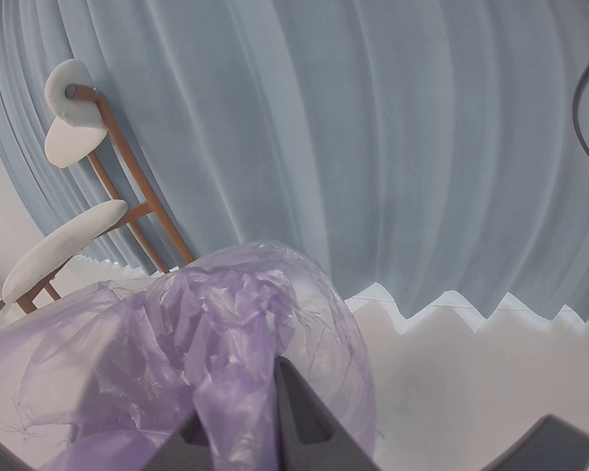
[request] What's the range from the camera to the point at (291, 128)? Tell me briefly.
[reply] About 330 mm from the camera.
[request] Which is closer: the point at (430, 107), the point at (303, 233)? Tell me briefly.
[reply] Looks like the point at (430, 107).
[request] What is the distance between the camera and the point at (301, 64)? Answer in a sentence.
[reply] It's about 262 mm away.
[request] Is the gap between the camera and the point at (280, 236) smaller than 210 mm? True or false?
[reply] false
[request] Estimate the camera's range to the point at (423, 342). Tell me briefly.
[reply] Approximately 431 mm.
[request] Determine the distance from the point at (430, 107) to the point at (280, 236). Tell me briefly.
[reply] Roughly 401 mm.
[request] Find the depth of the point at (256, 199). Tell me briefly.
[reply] Roughly 455 mm.
